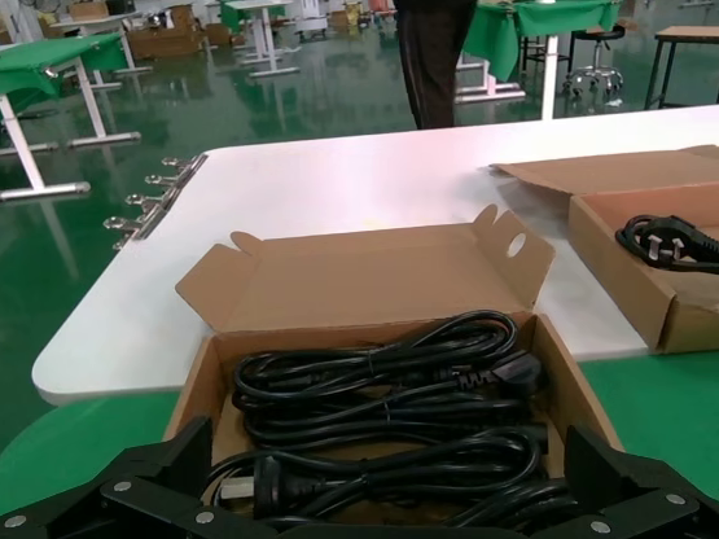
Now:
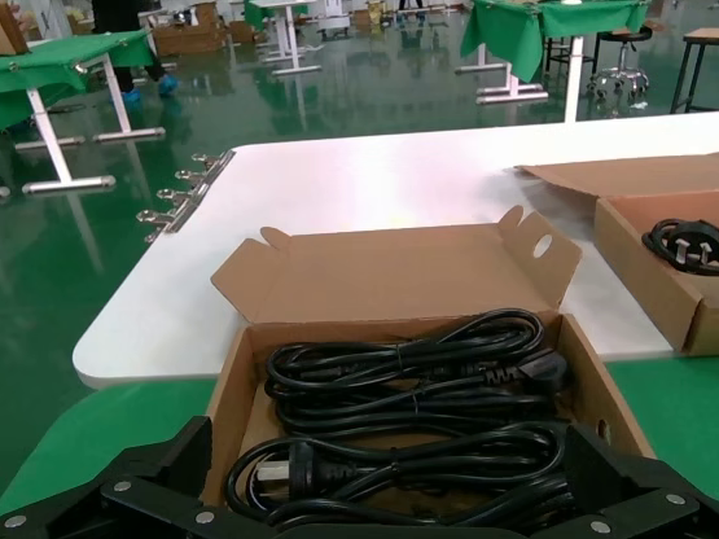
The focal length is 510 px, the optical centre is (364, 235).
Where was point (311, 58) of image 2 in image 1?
[289, 60]
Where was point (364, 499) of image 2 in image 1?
[334, 514]
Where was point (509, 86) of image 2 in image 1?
[487, 85]
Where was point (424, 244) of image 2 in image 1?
[397, 245]
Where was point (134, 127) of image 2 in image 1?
[109, 132]
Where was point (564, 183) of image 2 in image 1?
[538, 181]
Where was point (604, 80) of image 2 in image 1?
[579, 79]
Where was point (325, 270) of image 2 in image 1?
[296, 274]
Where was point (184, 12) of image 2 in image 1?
[159, 15]
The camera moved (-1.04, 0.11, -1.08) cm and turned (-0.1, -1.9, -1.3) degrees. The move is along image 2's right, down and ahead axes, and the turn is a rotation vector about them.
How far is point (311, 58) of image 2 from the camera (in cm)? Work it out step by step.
Match in image 1: (289, 60)
Lens distortion: small
With the camera's turn undone = (289, 60) rotated by (0.1, 1.9, 1.3) degrees = (310, 58)
Shift in x = 310 − 311 = -1 px, too small to triangulate
Depth ≈ 542.9 cm
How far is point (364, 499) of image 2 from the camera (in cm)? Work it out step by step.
Match in image 1: (334, 514)
Lens distortion: small
With the camera's turn undone = (334, 514) rotated by (0.1, 1.9, 1.3) degrees = (345, 512)
Shift in x = 345 − 364 = -19 px
Pixels from centre = 345 − 364 = -19 px
Depth = (focal length × move right − pixels from centre × move ahead) ÷ shift = (510 × (-1.04) − (-19) × (-1.08)) ÷ (-19) = (-530.4 − 20.52) ÷ (-19) = -550.92 ÷ (-19) = 29.0 cm
